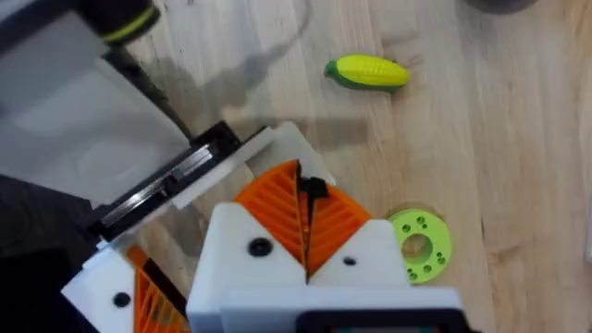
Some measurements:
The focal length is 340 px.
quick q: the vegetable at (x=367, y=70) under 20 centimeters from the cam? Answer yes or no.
no
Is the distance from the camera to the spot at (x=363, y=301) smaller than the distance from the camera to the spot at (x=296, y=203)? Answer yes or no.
yes
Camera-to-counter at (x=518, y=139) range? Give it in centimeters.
Around 41.3 centimeters.
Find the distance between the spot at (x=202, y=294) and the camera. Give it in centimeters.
Around 11.4 centimeters.
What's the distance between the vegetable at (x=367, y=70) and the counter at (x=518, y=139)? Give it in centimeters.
Somewhere around 21.4 centimeters.
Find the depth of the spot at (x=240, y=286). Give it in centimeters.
It's about 11.8 centimeters away.
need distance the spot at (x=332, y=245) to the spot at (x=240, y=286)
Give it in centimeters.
Best guess: 5.0 centimeters.
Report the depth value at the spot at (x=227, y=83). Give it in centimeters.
Depth: 37.7 centimeters.
